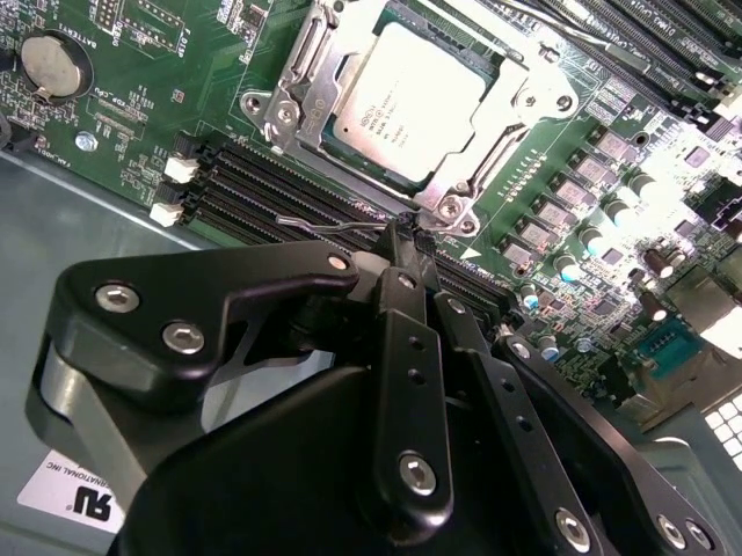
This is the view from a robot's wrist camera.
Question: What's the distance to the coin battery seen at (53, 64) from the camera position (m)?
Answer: Around 0.157 m.

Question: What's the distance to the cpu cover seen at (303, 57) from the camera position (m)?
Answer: Around 0.150 m.

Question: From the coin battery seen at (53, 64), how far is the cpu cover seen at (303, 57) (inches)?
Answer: Around 3.4 in.

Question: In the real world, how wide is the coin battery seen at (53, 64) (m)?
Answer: Around 0.023 m.

